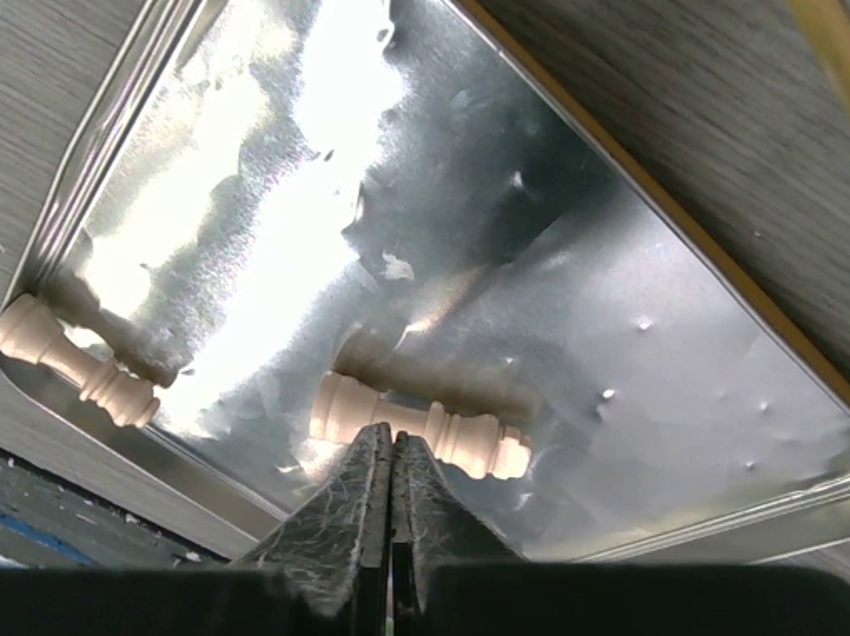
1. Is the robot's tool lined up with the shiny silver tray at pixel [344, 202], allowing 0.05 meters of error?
yes
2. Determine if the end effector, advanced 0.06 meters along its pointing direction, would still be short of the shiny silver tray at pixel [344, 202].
no
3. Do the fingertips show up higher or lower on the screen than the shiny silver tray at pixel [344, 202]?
lower
